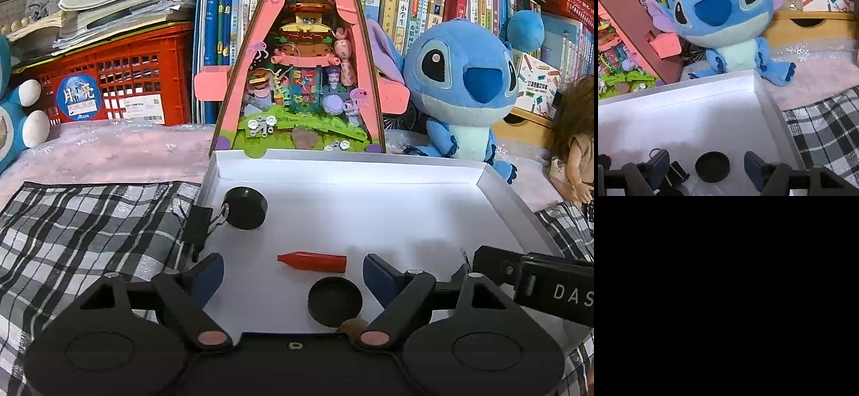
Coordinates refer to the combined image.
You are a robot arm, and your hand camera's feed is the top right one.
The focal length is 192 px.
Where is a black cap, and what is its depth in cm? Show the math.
Location: (712, 166)
Endpoints: (697, 174), (728, 159)
Size in pixels = sqrt((728 - 697)**2 + (174 - 159)**2) = 34 px
True size ~ 3.4 cm
Distance = focal length * true size / size in pixels = 192 * 3.4 / 34 = 19.2 cm
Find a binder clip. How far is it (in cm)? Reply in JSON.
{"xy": [677, 173], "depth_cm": 17.1}
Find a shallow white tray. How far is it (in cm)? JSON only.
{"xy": [670, 124], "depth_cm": 24.4}
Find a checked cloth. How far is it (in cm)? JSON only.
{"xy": [852, 129], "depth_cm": 16.3}
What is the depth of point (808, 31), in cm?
31.5
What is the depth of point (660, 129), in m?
0.240
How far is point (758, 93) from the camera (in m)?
0.245
